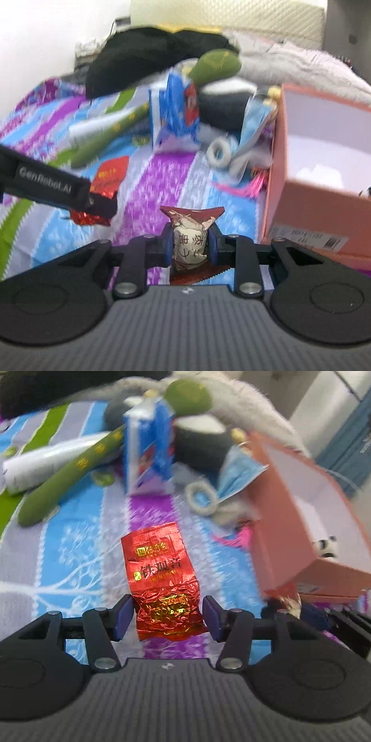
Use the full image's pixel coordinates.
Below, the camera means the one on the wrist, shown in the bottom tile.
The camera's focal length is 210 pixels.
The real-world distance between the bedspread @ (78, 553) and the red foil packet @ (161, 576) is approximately 15 cm.
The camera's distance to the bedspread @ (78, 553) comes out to 24 cm.
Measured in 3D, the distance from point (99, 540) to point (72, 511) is 7 cm.
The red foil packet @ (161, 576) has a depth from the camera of 16 cm.
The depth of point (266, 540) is 33 cm.
